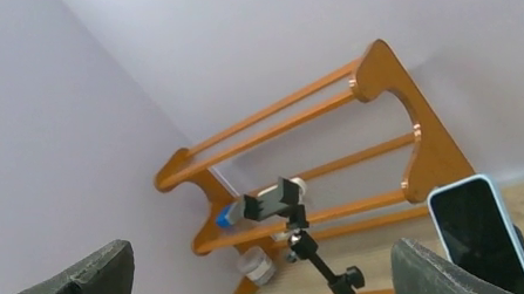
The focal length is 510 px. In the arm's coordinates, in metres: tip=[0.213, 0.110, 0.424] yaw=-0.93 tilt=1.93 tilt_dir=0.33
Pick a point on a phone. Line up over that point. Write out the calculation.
Phone: pixel (476, 232)
Spot straight below the gripper: below the picture
Error right in the picture ≈ 0.058 m
Error up in the picture ≈ 0.341 m
Picture right, in the arm's axes = (cos(yaw), sin(yaw)) = (cos(-0.93), sin(-0.93)) = (0.598, -0.802)
Picture up, in the arm's axes = (-sin(yaw), cos(yaw)) = (0.802, 0.598)
Move = error right · picture right + error up · picture up = 0.058 · (0.598, -0.802) + 0.341 · (0.802, 0.598) = (0.308, 0.157) m
New position = tip + move = (0.213, 0.110) + (0.308, 0.157) = (0.521, 0.267) m
Distance to move = √(0.308² + 0.157²) = 0.346 m
Lined up to begin with (within 0.02 m)? 0.346 ≥ 0.02, so no
